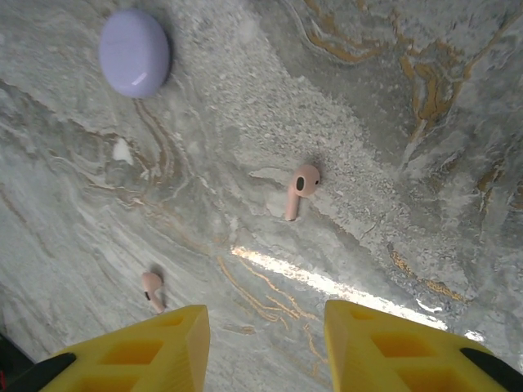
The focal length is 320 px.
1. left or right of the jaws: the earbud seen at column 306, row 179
Right.
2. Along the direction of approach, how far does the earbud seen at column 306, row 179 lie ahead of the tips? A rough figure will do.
7 cm.
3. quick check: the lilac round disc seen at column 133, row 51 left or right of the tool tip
Left.
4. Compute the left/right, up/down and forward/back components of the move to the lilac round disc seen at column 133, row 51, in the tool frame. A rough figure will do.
Left: 7 cm / up: 7 cm / forward: 13 cm.
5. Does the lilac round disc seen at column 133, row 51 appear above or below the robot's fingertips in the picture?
Above.
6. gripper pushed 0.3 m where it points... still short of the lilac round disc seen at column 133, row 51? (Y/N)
N.
